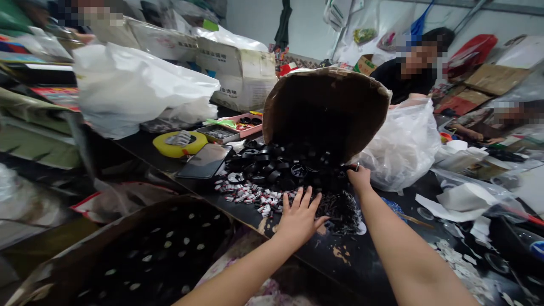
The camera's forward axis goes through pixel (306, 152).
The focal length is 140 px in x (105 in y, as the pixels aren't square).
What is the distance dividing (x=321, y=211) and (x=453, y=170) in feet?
2.643

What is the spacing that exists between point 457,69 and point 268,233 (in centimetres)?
287.3

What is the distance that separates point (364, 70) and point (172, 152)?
2752 millimetres

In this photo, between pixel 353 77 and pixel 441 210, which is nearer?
pixel 353 77

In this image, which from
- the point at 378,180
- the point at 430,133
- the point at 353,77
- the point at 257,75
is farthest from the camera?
the point at 257,75

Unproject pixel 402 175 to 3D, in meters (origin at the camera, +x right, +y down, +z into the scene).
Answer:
(0.310, 0.099, 0.441)

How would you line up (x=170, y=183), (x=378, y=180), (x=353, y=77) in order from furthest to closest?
(x=170, y=183), (x=378, y=180), (x=353, y=77)

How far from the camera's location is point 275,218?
1.112 ft

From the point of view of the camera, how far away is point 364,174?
0.402 m

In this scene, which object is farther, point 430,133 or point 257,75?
point 257,75

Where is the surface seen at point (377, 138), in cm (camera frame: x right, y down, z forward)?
(26.5, -7.3, 51.5)

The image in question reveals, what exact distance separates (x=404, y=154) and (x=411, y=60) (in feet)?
3.122

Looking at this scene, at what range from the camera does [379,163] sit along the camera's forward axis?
509 millimetres

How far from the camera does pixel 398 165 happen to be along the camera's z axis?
0.455m

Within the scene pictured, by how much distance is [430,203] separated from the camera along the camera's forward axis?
498 millimetres

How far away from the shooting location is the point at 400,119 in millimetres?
483

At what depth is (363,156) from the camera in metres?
0.485

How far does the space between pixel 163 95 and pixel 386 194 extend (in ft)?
2.727

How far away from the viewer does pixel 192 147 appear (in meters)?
0.417

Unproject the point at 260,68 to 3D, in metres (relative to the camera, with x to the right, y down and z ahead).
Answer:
(-0.223, -0.542, 0.655)

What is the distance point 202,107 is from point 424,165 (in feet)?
2.779

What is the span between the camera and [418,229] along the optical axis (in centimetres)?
41.1

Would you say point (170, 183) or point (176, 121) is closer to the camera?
point (176, 121)
